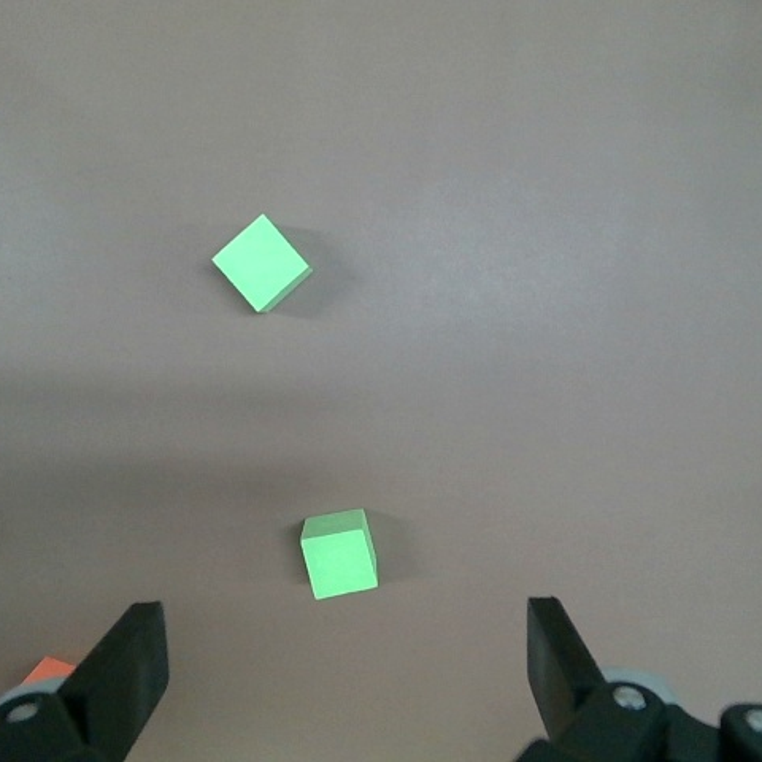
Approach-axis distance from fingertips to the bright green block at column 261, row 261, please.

38.1 centimeters

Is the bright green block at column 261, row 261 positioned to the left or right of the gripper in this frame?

left

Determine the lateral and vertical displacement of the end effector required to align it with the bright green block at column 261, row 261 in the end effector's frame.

9.6 centimeters left / 12.2 centimeters up

